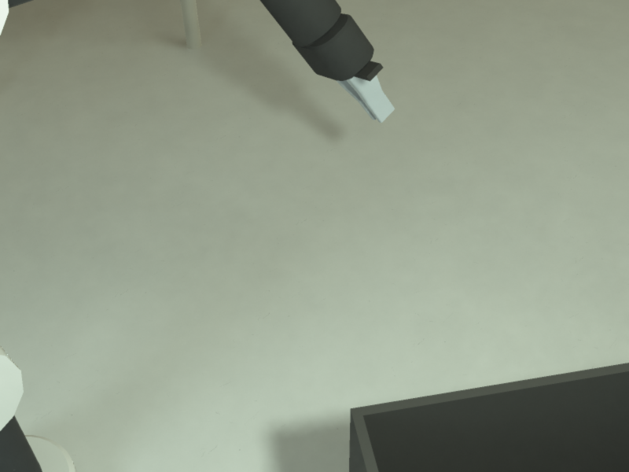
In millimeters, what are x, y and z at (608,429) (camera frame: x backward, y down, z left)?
(-466, 132, -200)

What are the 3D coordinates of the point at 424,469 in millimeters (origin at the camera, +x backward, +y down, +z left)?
(-455, 156, -73)

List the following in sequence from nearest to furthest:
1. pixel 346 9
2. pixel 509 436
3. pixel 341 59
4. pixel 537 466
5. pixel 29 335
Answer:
pixel 509 436 < pixel 537 466 < pixel 341 59 < pixel 29 335 < pixel 346 9

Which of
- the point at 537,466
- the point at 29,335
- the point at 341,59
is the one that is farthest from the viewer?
the point at 29,335

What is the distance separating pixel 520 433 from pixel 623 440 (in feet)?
0.294

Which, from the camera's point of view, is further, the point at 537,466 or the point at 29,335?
the point at 29,335

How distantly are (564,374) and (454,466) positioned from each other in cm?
9.9

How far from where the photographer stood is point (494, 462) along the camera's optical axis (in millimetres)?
466

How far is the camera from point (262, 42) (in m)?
1.312

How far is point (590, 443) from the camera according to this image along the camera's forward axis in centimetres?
47.3

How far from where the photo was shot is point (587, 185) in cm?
94.1

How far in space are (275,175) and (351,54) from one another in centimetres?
37.0

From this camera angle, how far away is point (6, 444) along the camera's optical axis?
51.0 cm

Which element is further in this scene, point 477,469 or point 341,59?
point 341,59

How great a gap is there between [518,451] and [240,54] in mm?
985

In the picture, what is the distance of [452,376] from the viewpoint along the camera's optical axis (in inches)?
27.42

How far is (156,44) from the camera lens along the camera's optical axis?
131.6cm

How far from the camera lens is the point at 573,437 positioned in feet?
1.523

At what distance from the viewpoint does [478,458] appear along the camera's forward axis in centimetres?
45.9

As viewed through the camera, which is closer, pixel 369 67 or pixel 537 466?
pixel 537 466

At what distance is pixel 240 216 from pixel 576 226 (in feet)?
1.425

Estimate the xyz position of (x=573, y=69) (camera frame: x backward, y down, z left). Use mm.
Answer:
(-1202, -293, -456)

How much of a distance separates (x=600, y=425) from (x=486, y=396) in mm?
104
